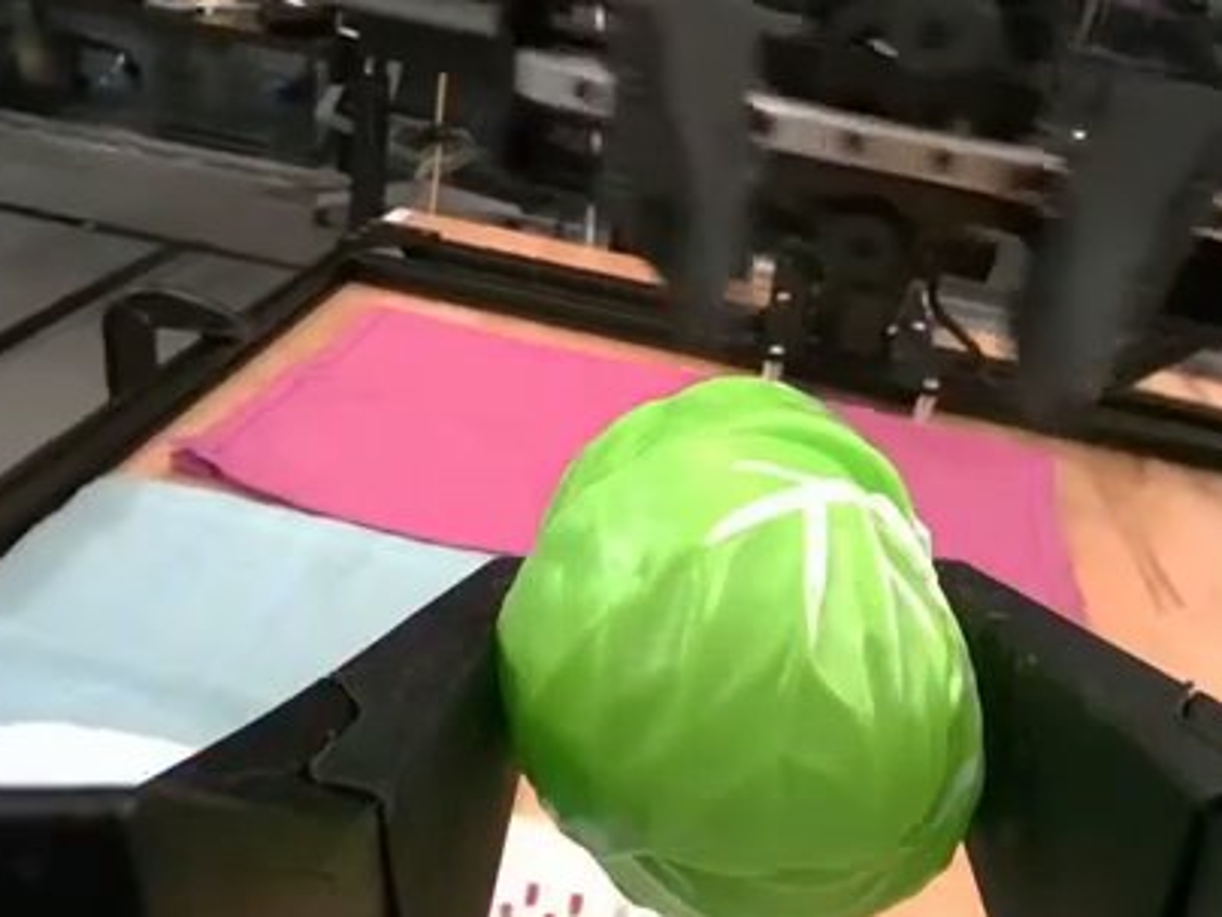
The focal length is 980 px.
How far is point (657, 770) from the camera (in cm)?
7.4
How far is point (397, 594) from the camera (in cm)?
42.0
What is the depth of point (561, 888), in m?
0.235
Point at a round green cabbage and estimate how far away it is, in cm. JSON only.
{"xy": [742, 658], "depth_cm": 7.2}
